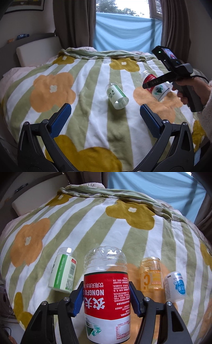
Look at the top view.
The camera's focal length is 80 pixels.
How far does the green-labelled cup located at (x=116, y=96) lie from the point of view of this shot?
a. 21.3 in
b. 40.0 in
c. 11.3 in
c.

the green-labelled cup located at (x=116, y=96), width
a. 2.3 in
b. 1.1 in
a.

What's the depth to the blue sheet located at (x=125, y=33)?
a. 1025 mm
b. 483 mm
a.

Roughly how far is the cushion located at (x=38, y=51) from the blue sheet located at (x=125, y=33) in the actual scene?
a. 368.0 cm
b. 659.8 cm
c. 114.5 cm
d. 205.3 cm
c.

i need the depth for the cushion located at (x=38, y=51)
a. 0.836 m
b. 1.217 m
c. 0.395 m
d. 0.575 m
d.

